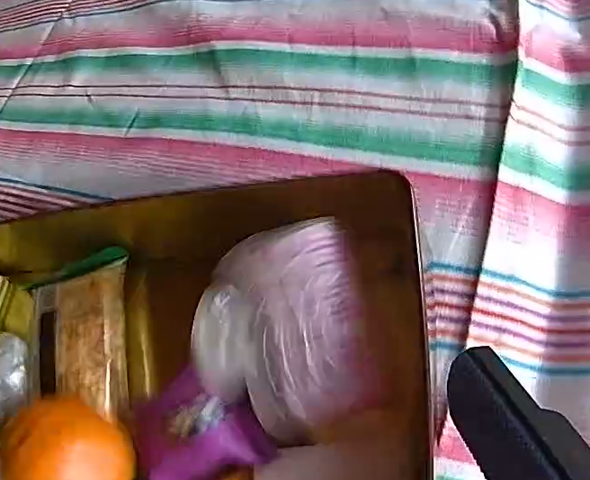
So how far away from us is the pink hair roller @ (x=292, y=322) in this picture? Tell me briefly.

17.9 centimeters, roughly.

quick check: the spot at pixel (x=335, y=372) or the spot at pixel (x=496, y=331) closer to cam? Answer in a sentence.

The spot at pixel (x=335, y=372) is the nearer one.

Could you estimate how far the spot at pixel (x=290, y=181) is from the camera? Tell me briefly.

About 19.1 centimeters.

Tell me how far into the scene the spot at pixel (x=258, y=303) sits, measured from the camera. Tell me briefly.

Depth: 18.7 centimeters.

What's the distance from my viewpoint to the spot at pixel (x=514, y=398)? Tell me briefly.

Close to 9.4 centimeters.

